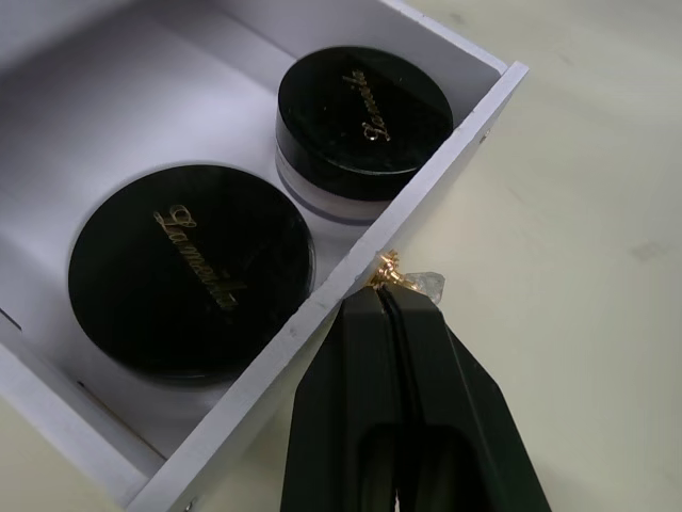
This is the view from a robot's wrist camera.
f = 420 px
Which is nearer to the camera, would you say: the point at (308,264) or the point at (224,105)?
point at (308,264)

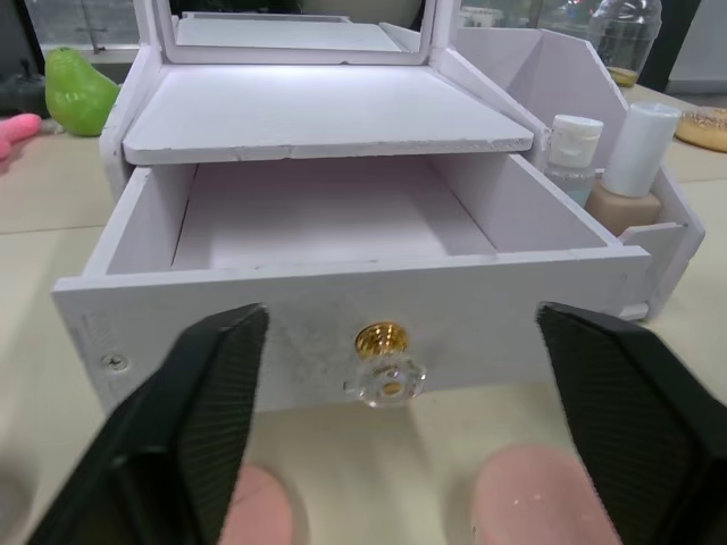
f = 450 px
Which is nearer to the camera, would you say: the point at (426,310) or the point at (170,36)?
point at (426,310)

